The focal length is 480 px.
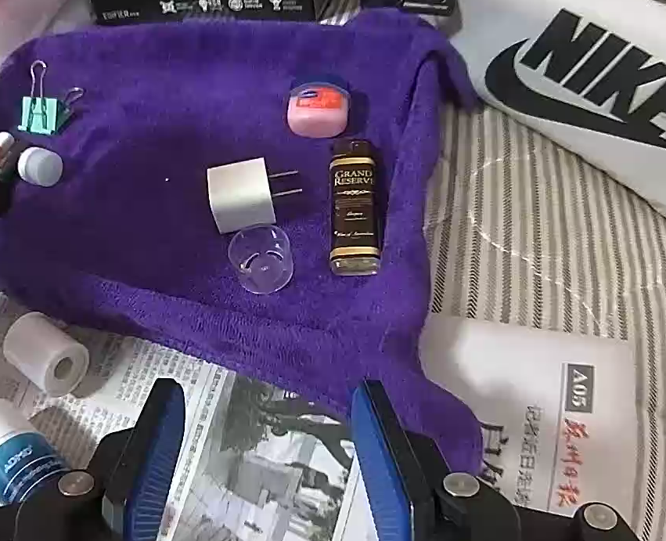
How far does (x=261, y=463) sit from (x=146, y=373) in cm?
6.6

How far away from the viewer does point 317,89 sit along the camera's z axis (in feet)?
0.846

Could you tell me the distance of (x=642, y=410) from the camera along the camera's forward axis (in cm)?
17.8

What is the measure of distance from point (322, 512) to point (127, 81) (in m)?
0.312

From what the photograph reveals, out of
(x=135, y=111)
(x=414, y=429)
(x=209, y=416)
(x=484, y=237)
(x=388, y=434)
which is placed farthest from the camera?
(x=135, y=111)

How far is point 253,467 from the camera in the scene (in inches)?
6.95

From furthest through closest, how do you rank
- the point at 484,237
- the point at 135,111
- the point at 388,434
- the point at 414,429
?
the point at 135,111 > the point at 484,237 > the point at 414,429 > the point at 388,434

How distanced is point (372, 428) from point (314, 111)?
0.195m

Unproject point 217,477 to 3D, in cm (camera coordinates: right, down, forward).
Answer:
(-4.4, 8.2, 17.5)

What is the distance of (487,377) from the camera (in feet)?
0.616

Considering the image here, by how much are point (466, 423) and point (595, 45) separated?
181mm

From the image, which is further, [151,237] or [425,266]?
[151,237]

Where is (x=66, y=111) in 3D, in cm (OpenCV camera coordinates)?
(-18.8, -11.6, 29.3)

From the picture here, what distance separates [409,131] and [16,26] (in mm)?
364

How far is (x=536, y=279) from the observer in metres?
0.217

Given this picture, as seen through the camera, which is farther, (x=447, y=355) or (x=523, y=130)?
(x=523, y=130)

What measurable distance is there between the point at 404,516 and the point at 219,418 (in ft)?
0.426

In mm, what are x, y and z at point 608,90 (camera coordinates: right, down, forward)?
(139, -87, 199)

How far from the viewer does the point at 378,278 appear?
184 millimetres

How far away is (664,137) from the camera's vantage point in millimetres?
192

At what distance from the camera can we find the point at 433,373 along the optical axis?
0.191 m

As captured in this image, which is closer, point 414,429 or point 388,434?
point 388,434

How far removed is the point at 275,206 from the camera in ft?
0.787
